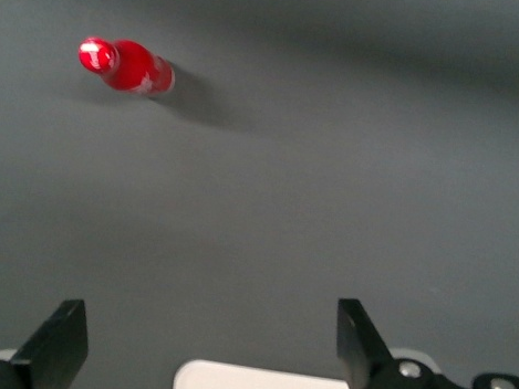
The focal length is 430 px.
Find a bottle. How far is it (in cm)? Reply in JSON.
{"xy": [126, 66], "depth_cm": 38.8}
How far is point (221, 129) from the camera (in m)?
0.522
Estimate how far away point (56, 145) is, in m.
0.533
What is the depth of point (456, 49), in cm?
50.5
